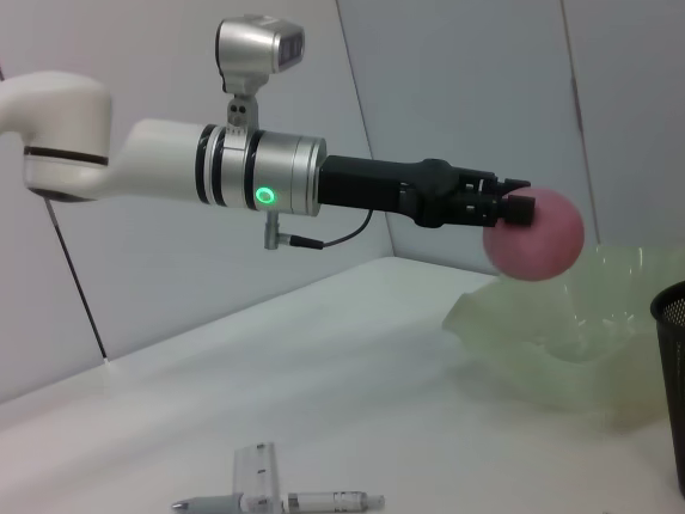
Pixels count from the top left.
The estimated depth of the spot at (x=252, y=193) from the camera is 48.5 centimeters.
Of the pair the spot at (x=288, y=248) and the spot at (x=539, y=123), the one farther out is the spot at (x=288, y=248).
The spot at (x=320, y=313) appears at a camera distance of 83.2 centimeters.
Of the spot at (x=106, y=205) and the spot at (x=159, y=444), the lower depth value goes to the spot at (x=159, y=444).
The spot at (x=130, y=293) is at a depth of 86.7 centimeters.
The spot at (x=130, y=293) and the spot at (x=106, y=205) are 10.7 centimeters apart.
